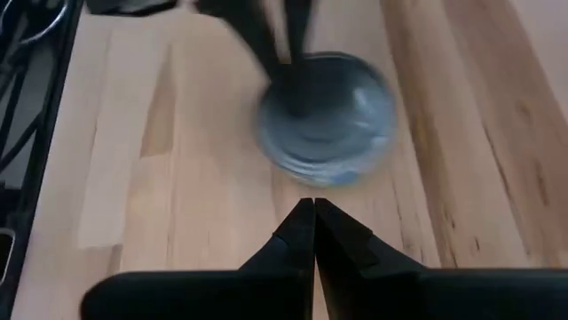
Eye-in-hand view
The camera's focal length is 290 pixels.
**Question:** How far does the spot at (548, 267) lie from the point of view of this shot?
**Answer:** 0.157 metres

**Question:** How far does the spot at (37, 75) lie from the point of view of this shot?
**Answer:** 0.302 metres

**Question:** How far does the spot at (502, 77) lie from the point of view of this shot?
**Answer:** 0.189 metres

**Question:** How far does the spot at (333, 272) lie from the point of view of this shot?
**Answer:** 0.076 metres

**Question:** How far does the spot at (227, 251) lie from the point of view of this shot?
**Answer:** 0.197 metres

